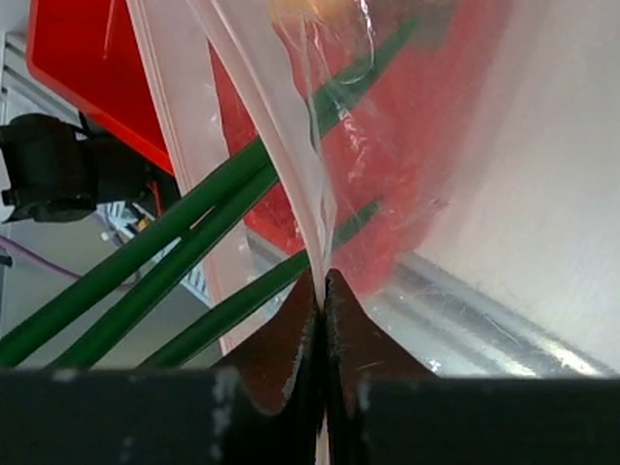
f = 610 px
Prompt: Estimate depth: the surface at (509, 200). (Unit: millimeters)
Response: 394 millimeters.

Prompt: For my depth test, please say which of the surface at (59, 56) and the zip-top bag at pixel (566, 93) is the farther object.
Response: The surface at (59, 56).

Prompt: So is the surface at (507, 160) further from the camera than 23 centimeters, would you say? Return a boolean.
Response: True

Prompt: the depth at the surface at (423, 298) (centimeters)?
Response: 44.8 centimeters.

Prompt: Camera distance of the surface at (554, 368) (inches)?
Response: 15.5 inches.

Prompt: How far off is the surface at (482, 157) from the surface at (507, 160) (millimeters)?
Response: 17 millimeters.

